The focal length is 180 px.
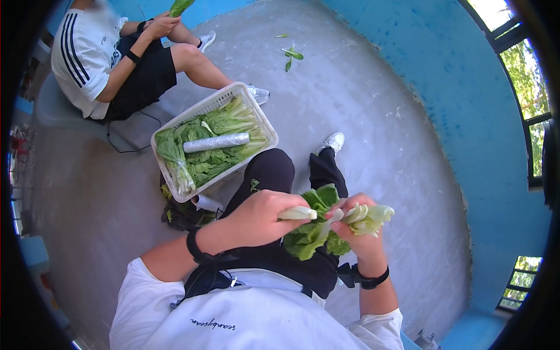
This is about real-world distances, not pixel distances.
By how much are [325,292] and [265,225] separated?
1.272 ft

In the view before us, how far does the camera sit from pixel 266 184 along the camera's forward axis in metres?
0.477

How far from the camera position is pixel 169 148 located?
66.6 cm

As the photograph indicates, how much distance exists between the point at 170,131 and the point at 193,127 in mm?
117

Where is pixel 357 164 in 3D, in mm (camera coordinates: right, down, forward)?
(487, -12, 1099)

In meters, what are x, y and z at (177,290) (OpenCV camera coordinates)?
(-0.200, 0.237, 0.237)

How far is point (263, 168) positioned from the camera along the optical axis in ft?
1.640

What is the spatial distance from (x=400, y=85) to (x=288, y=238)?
5.546 ft

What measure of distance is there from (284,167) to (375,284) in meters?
0.386

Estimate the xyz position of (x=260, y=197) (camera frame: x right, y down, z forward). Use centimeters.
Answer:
(-3.3, 4.6, 26.1)

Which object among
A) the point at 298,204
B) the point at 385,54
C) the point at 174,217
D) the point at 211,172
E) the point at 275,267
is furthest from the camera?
the point at 385,54

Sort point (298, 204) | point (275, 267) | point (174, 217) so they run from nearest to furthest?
point (298, 204)
point (275, 267)
point (174, 217)

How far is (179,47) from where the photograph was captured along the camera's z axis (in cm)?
48.2

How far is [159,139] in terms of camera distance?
679 millimetres

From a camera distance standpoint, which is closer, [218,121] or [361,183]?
[218,121]

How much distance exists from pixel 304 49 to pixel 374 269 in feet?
4.588

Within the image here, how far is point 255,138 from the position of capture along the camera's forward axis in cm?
81.3

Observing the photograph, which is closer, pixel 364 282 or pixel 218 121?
pixel 364 282

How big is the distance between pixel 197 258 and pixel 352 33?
1.906 meters

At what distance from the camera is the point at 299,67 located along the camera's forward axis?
1.119 m

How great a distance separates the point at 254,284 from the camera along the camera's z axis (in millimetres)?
347

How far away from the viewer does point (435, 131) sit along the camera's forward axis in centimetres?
128.2
